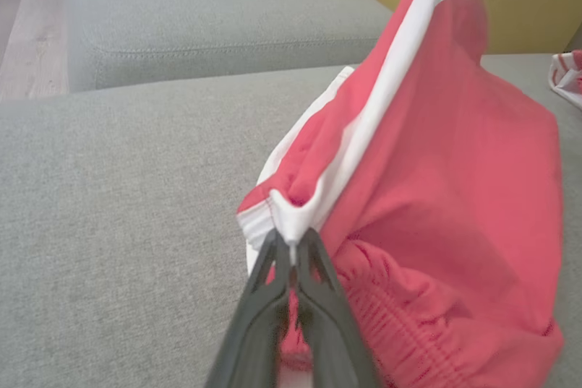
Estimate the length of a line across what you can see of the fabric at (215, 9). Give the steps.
True size ≈ 53.5 cm
Endpoints: (69, 11), (385, 8)
Size in the image = sqrt((385 - 69)^2 + (11 - 8)^2) = 316 px
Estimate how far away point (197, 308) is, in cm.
16.4
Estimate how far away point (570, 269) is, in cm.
20.3
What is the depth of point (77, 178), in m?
0.218
